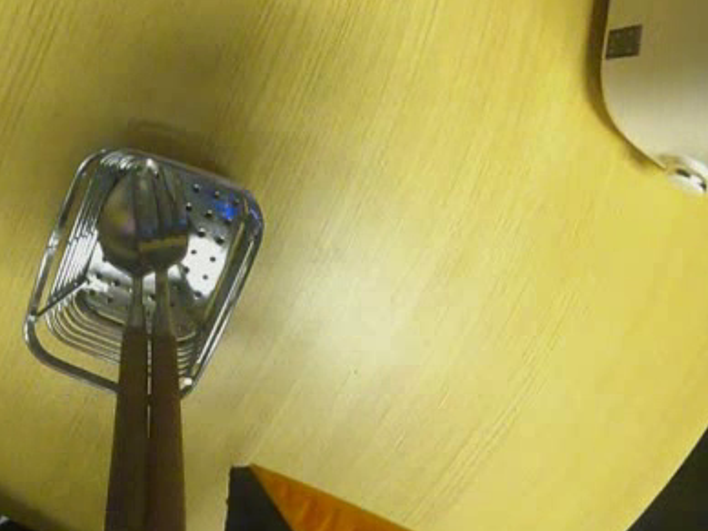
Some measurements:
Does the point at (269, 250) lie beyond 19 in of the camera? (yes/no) no
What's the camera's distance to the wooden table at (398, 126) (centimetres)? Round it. 31 cm
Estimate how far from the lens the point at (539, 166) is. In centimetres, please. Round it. 33 cm
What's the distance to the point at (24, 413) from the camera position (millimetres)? 303 mm
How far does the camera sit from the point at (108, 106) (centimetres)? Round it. 28 cm
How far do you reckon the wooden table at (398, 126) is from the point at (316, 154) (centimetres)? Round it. 5 cm
